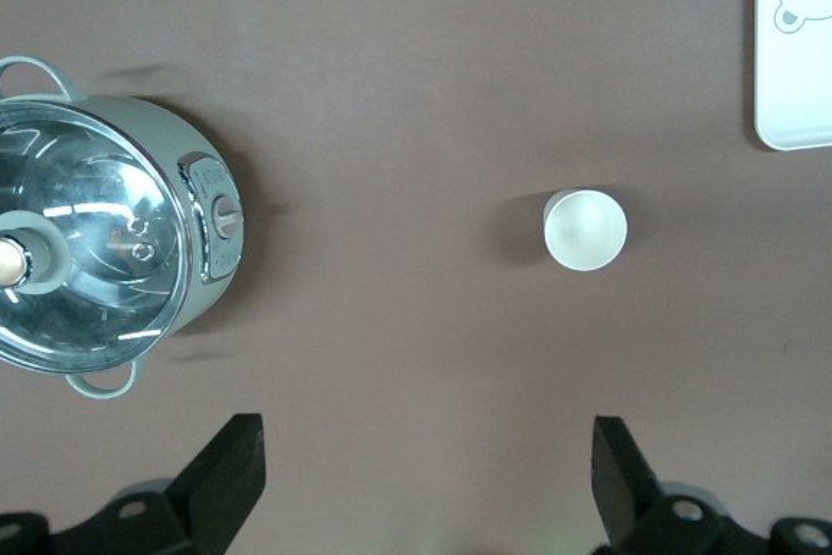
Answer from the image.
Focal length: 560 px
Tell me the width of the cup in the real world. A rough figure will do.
About 8 cm.

